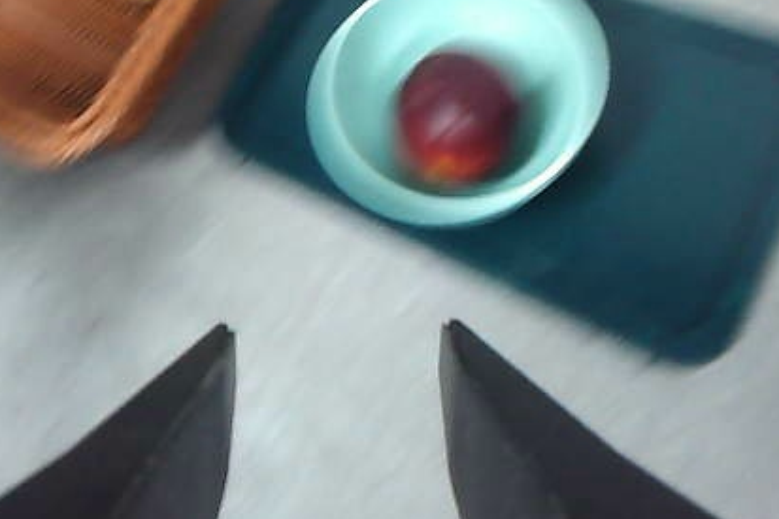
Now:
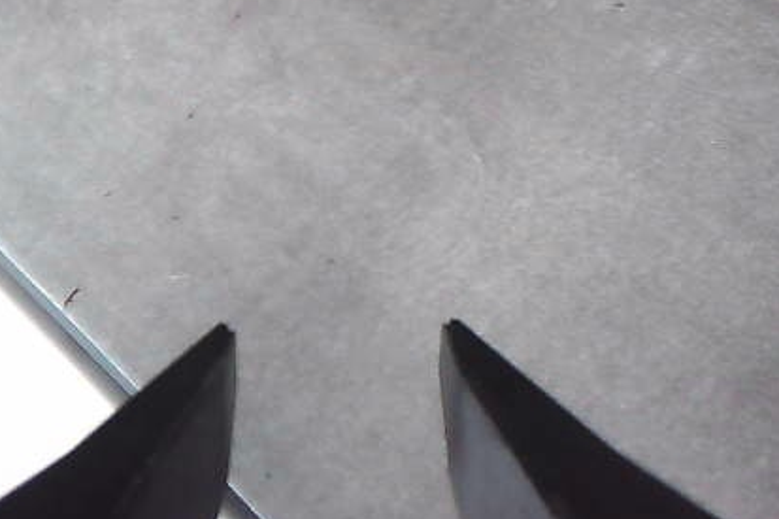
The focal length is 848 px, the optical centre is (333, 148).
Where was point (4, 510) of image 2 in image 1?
on the gripper
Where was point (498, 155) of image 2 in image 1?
[330, 448]
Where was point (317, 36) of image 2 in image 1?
[170, 342]
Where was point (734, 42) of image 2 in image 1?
[498, 338]
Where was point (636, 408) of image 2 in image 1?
out of view
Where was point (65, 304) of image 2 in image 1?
out of view
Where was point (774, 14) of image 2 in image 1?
[524, 313]
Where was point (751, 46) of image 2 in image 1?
[511, 341]
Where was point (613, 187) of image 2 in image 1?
[422, 471]
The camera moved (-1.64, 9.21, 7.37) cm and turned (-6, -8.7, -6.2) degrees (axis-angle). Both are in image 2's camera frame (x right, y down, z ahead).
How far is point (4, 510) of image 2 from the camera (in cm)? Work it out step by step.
In image 1: it moves with the camera, so can't triangulate
Estimated depth ≈ 7.6 cm
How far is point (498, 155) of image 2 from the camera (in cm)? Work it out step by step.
In image 1: (330, 448)
Lens distortion: small
Corrected for the turn = (330, 448) rotated by (6, 8.7, 6.2) degrees = (431, 358)
Disparity in y = 358 − 155 = 203 px
Pixels from centre = 358 − 148 = 210 px
Depth = (focal length × move down − pixels from centre × move ahead) / disparity = (848 × 9.21 − 210 × 7.37) / 203 = (7810.08 − 1547.7) / 203 = 6262.38 / 203 = 30.8 cm
